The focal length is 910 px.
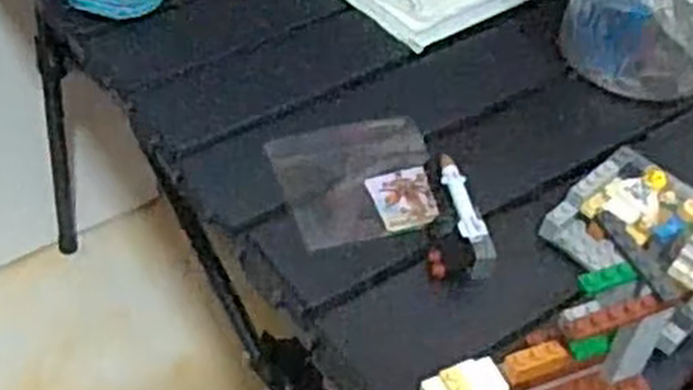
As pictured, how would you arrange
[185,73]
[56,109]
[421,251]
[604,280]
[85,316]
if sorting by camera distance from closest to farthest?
[604,280] < [421,251] < [185,73] < [56,109] < [85,316]

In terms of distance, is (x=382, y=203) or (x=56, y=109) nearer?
(x=382, y=203)

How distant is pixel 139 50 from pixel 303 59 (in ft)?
0.324

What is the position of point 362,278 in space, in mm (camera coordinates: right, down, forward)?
(7, 40, 444)

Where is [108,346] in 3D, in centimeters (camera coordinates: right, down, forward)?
(-24.6, 15.7, 93.0)

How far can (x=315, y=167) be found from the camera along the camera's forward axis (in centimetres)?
48.3

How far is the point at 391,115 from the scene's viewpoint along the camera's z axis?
1.726ft

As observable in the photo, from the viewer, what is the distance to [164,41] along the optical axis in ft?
1.775

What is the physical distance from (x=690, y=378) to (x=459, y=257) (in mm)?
109

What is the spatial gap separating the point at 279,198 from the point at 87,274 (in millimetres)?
596

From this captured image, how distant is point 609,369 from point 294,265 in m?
0.144

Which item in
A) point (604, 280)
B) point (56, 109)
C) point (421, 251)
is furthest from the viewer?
point (56, 109)

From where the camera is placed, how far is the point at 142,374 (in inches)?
35.53

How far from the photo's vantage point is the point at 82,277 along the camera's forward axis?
996 mm

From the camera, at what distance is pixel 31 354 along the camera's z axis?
3.022 feet

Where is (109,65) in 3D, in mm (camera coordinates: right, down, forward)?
(-141, -77, 529)

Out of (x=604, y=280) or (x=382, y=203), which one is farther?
(x=382, y=203)

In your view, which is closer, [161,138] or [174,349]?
[161,138]

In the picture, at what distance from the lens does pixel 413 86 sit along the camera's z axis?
54.8 centimetres

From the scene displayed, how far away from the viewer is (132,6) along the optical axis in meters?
0.551

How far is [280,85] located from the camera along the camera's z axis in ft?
1.743

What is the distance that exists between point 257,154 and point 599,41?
0.702 feet

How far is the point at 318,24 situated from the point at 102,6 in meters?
0.135
